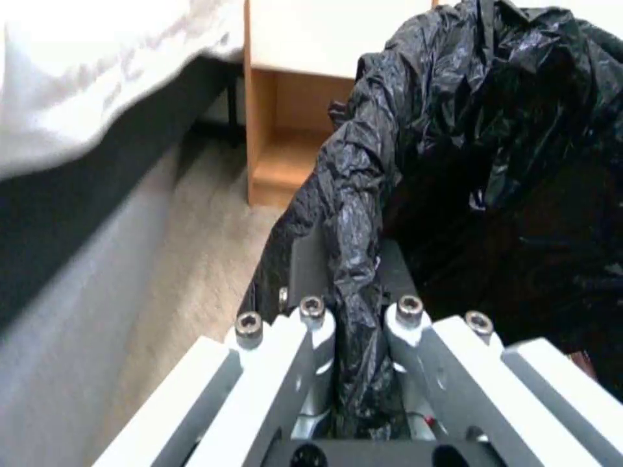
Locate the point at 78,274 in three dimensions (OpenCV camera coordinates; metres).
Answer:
(-0.276, 0.038, 0.374)

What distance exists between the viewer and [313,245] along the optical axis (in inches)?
4.52

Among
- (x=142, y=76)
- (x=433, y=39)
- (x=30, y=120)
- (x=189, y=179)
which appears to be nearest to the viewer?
(x=433, y=39)

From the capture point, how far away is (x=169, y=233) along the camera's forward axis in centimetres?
73.2

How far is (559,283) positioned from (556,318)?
0.76 inches

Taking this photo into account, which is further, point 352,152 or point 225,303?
point 225,303

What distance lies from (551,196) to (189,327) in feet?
1.78

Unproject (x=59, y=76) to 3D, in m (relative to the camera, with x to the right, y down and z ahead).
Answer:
(-0.197, -0.092, 0.246)

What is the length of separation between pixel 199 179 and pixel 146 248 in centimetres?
33.0

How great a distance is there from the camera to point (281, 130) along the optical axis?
1.02 metres

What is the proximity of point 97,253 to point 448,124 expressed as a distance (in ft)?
1.40

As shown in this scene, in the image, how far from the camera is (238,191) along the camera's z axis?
882 millimetres

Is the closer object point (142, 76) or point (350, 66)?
point (142, 76)

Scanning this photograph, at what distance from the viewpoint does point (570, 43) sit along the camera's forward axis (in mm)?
153

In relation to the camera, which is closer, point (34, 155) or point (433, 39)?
point (433, 39)

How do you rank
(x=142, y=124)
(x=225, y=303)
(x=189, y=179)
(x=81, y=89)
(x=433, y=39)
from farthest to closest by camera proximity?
(x=189, y=179) → (x=225, y=303) → (x=142, y=124) → (x=81, y=89) → (x=433, y=39)

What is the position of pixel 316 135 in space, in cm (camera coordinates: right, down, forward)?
(1.9, -23.4, 102.6)

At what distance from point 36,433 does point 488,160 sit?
43.6 cm

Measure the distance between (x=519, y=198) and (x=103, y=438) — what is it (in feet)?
1.74

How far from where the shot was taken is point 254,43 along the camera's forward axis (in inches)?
26.60

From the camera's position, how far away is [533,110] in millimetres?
169

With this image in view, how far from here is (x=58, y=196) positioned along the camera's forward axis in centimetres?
33.2

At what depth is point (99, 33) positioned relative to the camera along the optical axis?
287 millimetres
